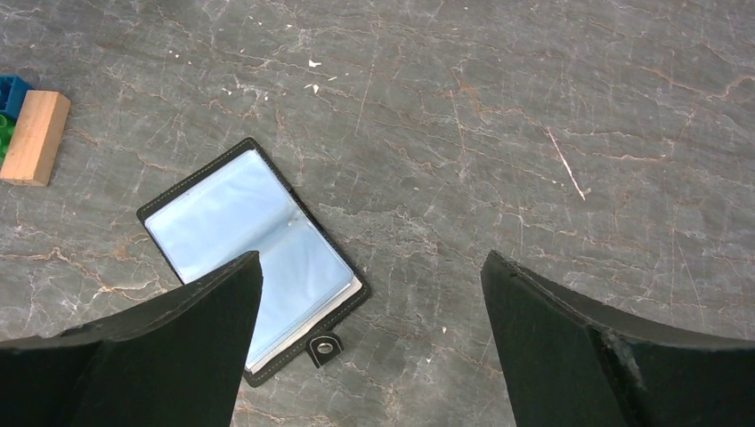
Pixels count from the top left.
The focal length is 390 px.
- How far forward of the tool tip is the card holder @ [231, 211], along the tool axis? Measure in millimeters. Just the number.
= 102
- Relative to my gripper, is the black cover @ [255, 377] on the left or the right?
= left
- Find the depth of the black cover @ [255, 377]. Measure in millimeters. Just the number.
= 259
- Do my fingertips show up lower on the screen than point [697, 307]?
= no
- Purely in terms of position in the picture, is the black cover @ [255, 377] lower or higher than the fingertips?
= lower
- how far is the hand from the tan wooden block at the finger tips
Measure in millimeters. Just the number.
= 305
